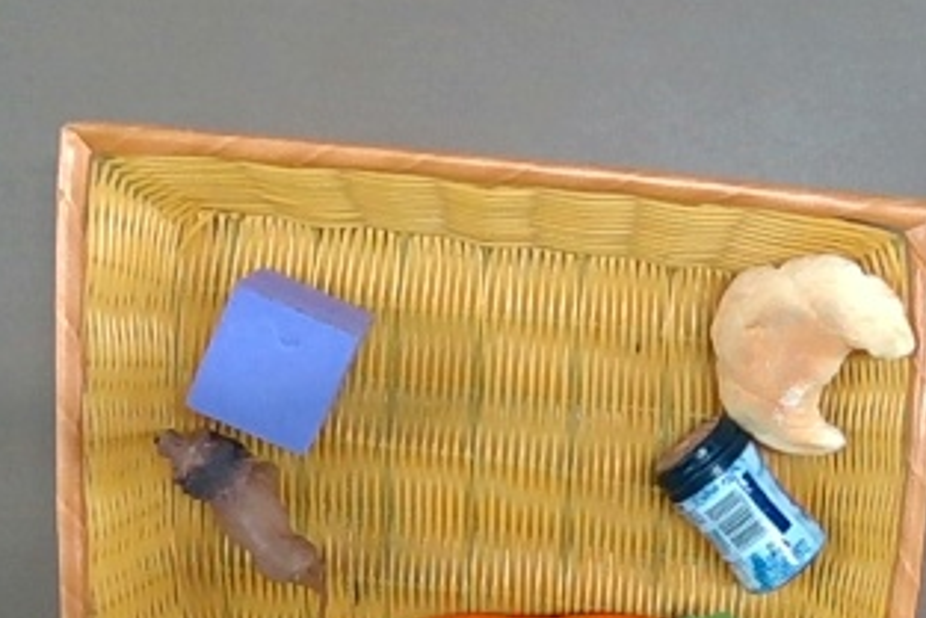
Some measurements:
Input: To look directly at the purple cube seen at (279,353), should a person facing the camera head-on turn left or right?
Output: right
Input: If a slot were just wide enough for the purple cube seen at (279,353) to pass through, could the yellow basket seen at (542,300) pass through it too?
Output: no
Input: Which side of the frame should the arm head for if it wants to touch the purple cube seen at (279,353): left or right?
Output: left
